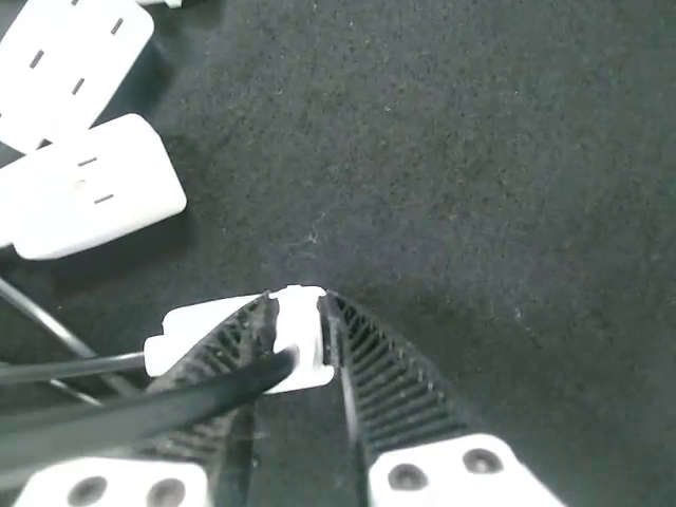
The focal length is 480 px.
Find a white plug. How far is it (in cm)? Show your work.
Location: (104, 184)
Edge pixels: (63, 141), (104, 242)
Size in pixels = sqrt((104 - 63)^2 + (242 - 141)^2) = 109 px
Actual size: about 3.1 cm
Distance from the camera = focal length * actual size / size in pixels = 480 * 3.1 / 109 = 13.7 cm
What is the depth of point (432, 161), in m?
0.17
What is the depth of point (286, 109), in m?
0.16
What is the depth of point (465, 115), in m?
0.17
